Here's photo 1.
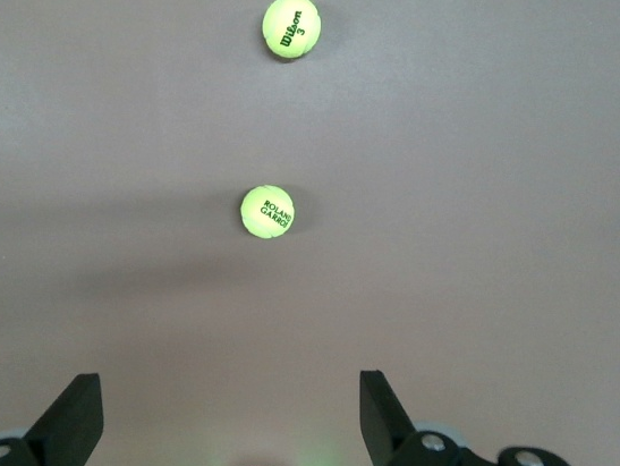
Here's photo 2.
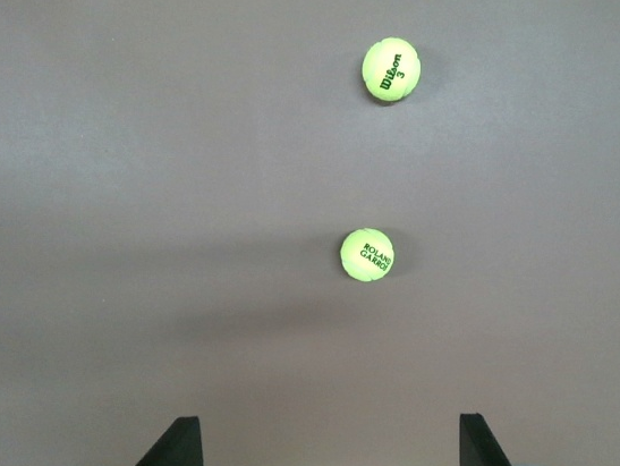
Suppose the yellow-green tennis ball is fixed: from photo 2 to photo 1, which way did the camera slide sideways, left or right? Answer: right
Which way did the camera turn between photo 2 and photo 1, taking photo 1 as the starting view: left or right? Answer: left
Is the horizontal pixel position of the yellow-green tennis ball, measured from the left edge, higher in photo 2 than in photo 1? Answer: yes
